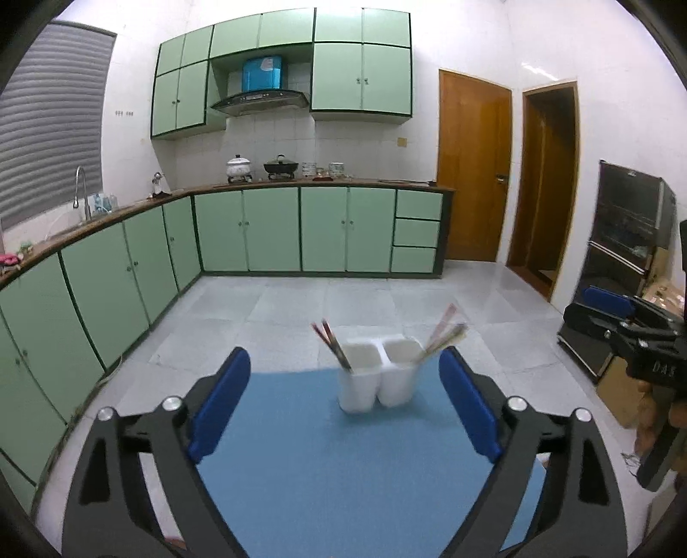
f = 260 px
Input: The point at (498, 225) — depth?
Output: I'd estimate 8.3 ft.
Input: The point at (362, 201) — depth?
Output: I'd estimate 6.3 ft.
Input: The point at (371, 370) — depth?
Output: I'd estimate 1.3 ft.
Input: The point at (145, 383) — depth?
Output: I'd estimate 3.2 ft.
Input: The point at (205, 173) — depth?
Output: I'd estimate 7.4 ft.
